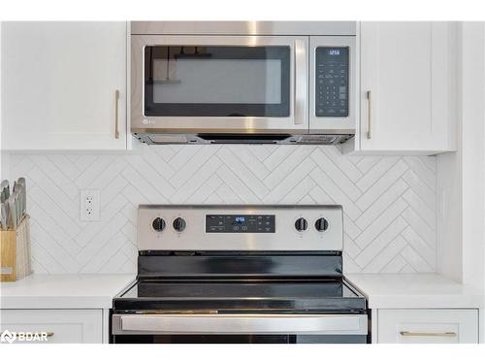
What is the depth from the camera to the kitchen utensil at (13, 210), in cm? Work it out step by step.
Edges: (12, 193), (13, 229)
Physical span across the view ≈ 13.9 cm
Span in the image = √((13 - 12)² + (229 - 193)²) = 36 px
Focal length ≈ 520 px
Depth = focal length · physical span / span in the image = 520 · 13.9 / 36 = 200.8 cm
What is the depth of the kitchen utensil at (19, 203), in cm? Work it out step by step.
Edges: (19, 177), (21, 218)
Physical span across the view ≈ 16.6 cm
Span in the image = √((21 - 19)² + (218 - 177)²) = 41 px
Depth = focal length · physical span / span in the image = 520 · 16.6 / 41 = 210.5 cm
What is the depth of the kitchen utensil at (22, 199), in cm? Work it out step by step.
Edges: (20, 177), (23, 216)
Physical span across the view ≈ 16.1 cm
Span in the image = √((23 - 20)² + (216 - 177)²) = 39 px
Depth = focal length · physical span / span in the image = 520 · 16.1 / 39 = 214.7 cm
